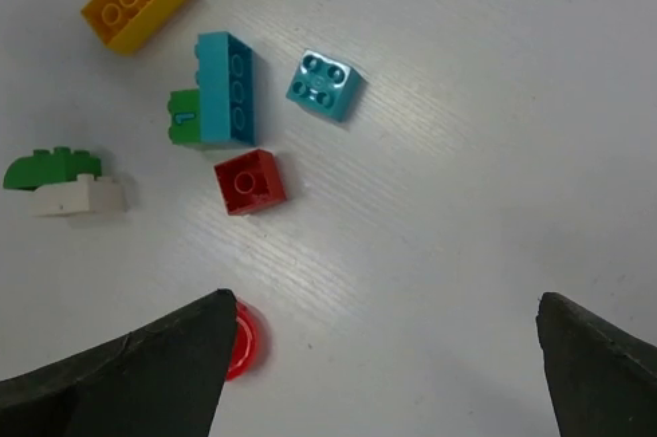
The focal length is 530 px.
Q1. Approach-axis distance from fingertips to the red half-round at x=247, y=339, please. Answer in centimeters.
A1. 7.9

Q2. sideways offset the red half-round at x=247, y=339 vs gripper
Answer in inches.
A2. 3.7 left

